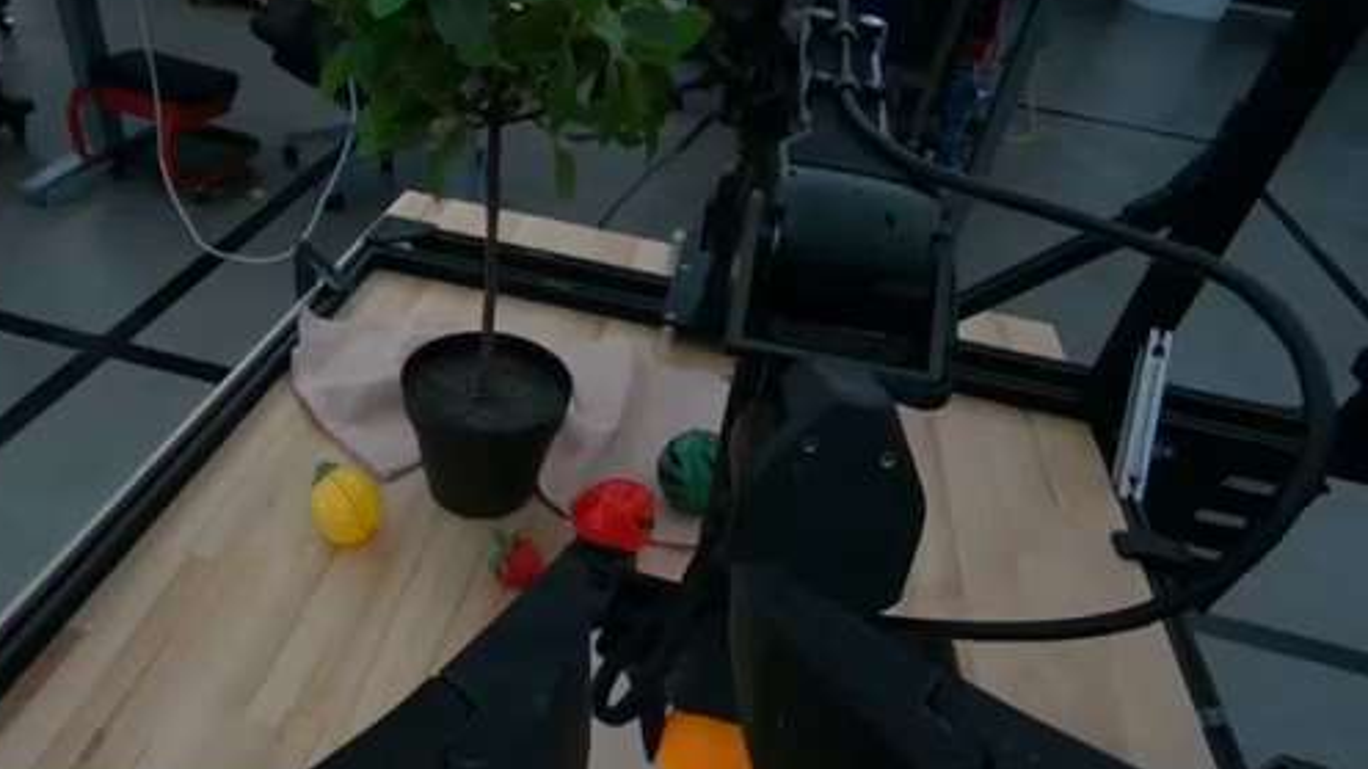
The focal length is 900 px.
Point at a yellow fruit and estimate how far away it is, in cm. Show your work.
Position in the image: (346, 491)
Edge pixels: (346, 467), (346, 544)
Size in pixels = 544 - 467 = 77 px
True size ~ 5.3 cm
Depth = focal length * true size / size in pixels = 900 * 5.3 / 77 = 61.9 cm
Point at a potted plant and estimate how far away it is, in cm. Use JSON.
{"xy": [486, 39], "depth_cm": 39.0}
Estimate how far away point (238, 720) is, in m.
0.51
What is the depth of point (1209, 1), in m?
5.20
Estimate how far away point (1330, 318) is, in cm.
298.5
